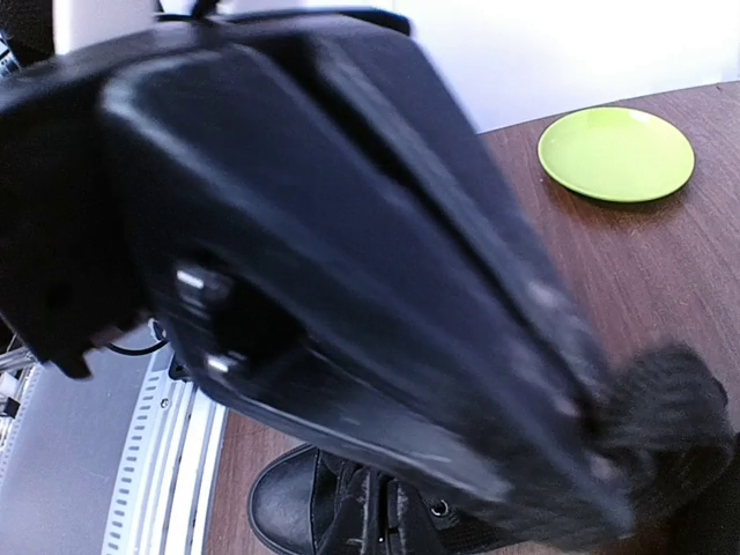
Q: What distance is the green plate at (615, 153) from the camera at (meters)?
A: ~0.311 m.
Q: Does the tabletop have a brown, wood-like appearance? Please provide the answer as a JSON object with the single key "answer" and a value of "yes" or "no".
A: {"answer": "yes"}
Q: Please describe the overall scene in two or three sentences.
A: A large black mechanical part, blurred in places, extends diagonally across the view above a brown wood-grain table. A round green plate rests on the table at the upper right, and a black shoe with laces is partly visible at the bottom. Metal rails and a grey surface can be seen at the lower left, with a white surface in the background.
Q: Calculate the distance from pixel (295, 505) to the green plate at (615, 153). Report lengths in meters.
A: ~0.381 m.
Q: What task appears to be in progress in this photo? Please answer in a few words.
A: Handling a black shoe
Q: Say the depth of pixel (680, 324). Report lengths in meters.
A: ~0.201 m.
